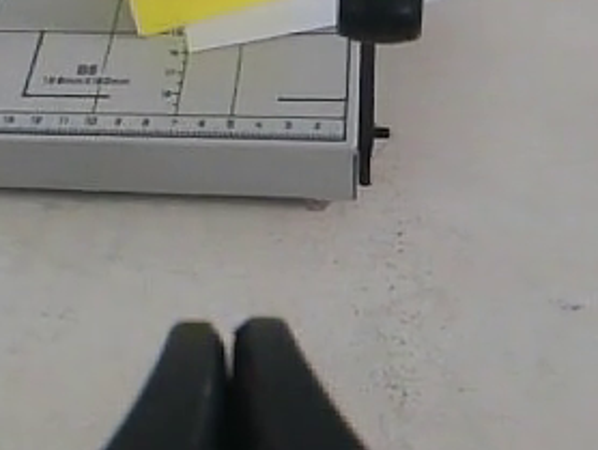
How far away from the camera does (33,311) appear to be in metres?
0.372

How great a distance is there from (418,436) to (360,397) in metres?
0.021

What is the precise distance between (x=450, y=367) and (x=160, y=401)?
0.265 metres

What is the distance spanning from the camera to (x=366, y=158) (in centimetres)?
37.6

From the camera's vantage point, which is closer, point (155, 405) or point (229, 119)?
point (155, 405)

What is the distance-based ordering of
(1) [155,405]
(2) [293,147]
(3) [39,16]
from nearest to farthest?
(1) [155,405] → (2) [293,147] → (3) [39,16]

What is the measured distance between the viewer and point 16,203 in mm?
398

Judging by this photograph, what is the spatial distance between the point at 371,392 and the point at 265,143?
0.089 m

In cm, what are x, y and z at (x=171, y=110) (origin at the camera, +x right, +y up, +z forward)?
(-4.5, 4.0, 37.1)

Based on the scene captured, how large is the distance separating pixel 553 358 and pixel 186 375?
0.269 metres

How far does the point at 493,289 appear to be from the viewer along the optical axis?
0.368 m

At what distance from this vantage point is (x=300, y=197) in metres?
0.385

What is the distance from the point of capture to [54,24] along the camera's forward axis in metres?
0.399

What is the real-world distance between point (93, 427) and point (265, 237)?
8.9cm

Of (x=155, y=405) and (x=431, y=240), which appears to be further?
(x=431, y=240)

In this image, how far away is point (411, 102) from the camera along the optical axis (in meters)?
0.416

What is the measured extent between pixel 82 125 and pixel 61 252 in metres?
0.049

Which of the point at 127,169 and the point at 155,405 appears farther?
the point at 127,169

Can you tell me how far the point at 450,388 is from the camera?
0.349 metres

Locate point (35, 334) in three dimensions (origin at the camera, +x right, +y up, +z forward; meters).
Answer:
(-0.091, -0.038, 0.367)

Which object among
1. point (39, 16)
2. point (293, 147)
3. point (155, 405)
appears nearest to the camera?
point (155, 405)

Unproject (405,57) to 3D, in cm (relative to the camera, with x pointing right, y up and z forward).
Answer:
(4.3, 6.8, 42.9)

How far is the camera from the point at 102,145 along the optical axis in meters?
0.368
